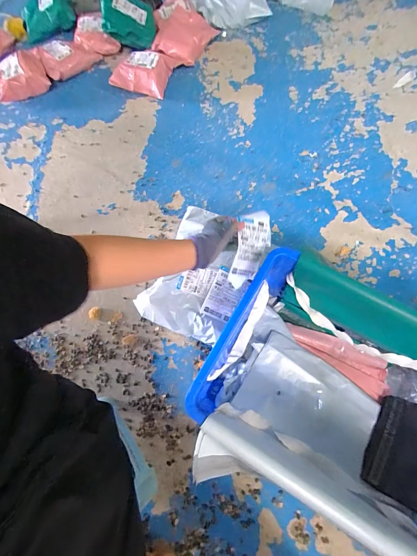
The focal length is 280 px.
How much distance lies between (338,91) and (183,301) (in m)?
1.02

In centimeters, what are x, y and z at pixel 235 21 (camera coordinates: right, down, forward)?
(11.7, -108.3, 115.9)

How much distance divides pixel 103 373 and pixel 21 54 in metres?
1.30

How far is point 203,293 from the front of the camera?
0.72 m

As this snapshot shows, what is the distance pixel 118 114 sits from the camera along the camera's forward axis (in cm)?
108.9

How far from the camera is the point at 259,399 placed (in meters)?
0.62

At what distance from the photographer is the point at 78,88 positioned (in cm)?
115.9

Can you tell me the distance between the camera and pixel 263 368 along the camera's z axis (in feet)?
2.13

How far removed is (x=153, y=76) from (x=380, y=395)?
1284 mm

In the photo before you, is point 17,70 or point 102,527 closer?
point 102,527

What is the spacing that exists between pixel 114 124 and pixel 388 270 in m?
1.09

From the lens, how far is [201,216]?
816 millimetres

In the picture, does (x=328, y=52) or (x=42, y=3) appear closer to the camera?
(x=328, y=52)

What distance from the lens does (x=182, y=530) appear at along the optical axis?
23.95 inches

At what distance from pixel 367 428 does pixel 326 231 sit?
21.16 inches

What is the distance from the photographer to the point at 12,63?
1.11 m

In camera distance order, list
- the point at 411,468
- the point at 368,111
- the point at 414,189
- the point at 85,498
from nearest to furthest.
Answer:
the point at 85,498 → the point at 411,468 → the point at 414,189 → the point at 368,111

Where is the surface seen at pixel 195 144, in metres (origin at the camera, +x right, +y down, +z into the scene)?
(-0.046, -0.477, 0.983)

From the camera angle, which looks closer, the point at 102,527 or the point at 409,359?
the point at 102,527

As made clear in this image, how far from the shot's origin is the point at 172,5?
3.826ft

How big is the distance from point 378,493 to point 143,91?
1398 mm

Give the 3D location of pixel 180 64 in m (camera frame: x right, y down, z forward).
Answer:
(-0.112, -0.873, 1.128)

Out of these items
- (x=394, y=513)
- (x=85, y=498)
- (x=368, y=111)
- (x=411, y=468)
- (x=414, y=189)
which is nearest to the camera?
(x=85, y=498)
